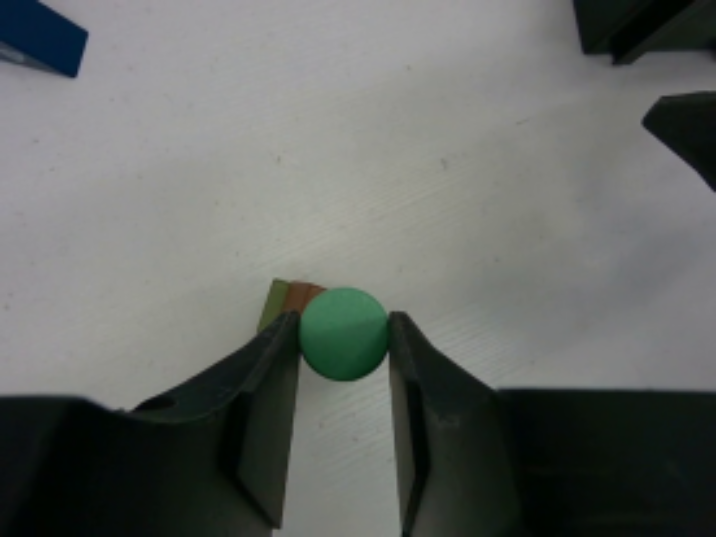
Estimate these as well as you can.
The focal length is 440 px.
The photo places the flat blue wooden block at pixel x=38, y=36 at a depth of 0.223 m.
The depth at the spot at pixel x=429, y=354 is 0.104 m.
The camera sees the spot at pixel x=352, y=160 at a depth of 0.261 m.
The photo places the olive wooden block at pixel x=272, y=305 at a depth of 0.233 m.
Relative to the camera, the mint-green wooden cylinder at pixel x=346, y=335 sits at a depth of 0.137 m.
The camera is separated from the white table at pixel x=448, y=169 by 0.272 m.
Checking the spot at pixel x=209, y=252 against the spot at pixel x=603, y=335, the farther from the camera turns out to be the spot at pixel x=603, y=335.
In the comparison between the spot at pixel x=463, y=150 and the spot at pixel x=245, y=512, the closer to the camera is the spot at pixel x=245, y=512.
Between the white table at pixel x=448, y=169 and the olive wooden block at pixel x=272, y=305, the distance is 0.136 m.
